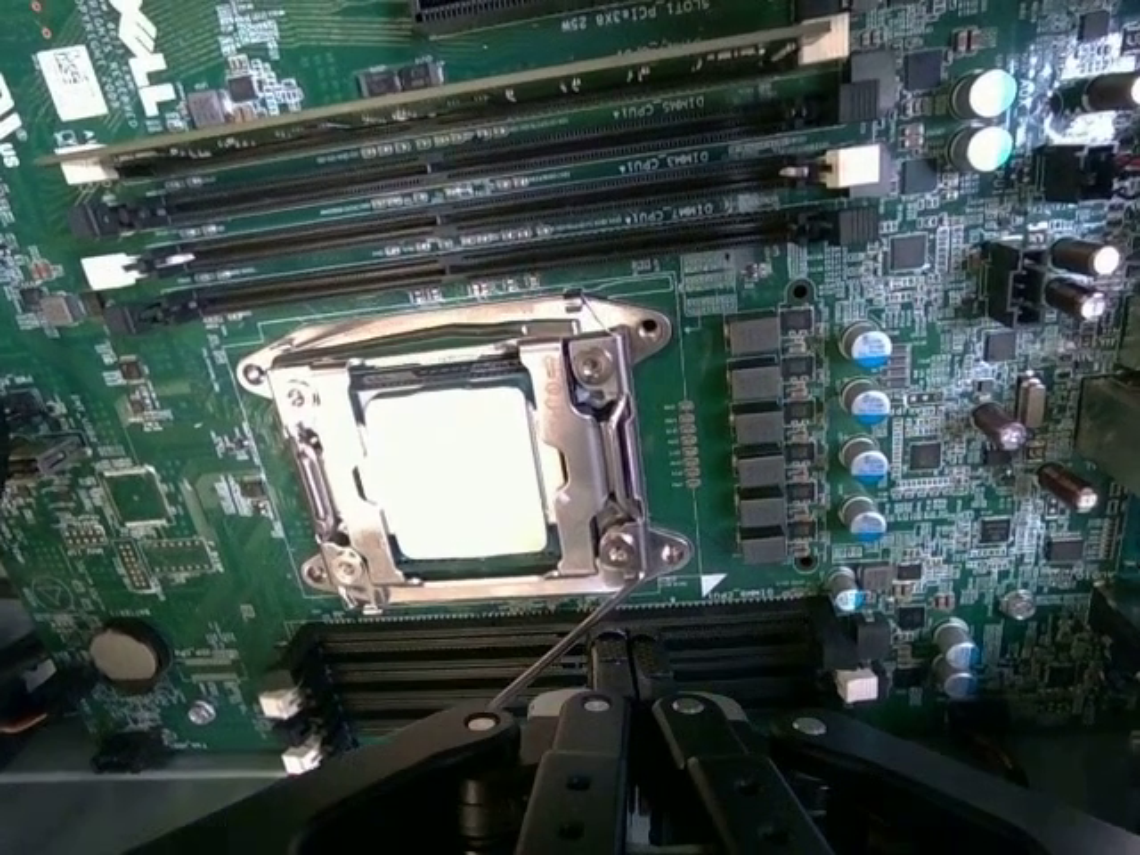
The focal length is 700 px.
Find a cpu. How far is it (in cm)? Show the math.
Location: (455, 471)
Edge pixels: (362, 480), (540, 467)
Size in the image = √((540 - 362)² + (480 - 467)²) = 178 px
True size ≈ 4.4 cm
Distance = focal length × true size / size in the image = 700 × 4.4 / 178 = 17.3 cm
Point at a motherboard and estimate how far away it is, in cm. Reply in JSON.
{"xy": [162, 517], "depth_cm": 19.0}
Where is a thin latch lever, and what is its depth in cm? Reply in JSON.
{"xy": [554, 654], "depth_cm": 18.0}
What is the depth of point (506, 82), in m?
0.114
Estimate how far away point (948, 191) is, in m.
0.138
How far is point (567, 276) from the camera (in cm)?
15.2
